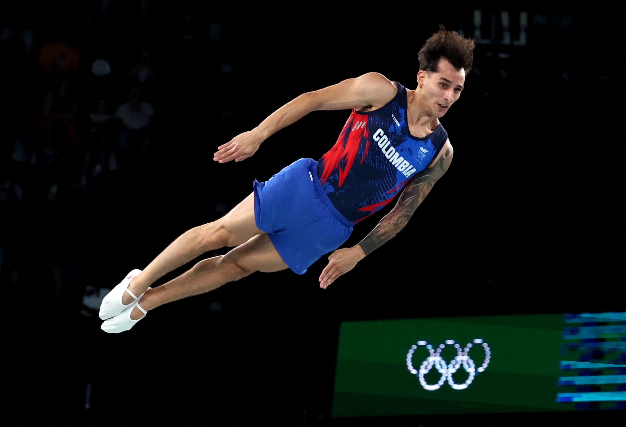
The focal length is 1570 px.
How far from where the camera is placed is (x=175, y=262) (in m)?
6.99

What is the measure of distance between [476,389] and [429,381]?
0.34 meters

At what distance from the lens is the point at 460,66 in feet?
22.5

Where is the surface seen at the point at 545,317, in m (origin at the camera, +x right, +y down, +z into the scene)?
(1.60, 0.72, 10.78)

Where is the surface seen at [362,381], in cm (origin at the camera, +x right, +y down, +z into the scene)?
(33, 110, 1031)

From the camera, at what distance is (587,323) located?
10.9 metres

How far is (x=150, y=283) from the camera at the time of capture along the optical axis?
7.19m

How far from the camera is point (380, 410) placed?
10.5 metres

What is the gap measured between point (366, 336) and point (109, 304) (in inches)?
131

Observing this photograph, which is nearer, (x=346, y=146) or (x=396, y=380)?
(x=346, y=146)

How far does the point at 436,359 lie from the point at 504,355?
19.0 inches

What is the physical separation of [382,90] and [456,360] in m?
4.00

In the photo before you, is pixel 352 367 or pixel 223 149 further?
pixel 352 367

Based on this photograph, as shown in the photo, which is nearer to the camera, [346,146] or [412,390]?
[346,146]

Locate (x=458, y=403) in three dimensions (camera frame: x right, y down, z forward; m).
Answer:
(0.98, 1.28, 10.60)

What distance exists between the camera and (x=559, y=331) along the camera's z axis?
35.6ft

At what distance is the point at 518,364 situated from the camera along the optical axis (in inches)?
422

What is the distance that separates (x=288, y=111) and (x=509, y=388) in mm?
4496

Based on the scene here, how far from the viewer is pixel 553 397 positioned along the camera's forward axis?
35.8 feet

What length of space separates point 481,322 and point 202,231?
13.2ft

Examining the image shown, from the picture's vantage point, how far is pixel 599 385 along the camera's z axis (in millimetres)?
11094
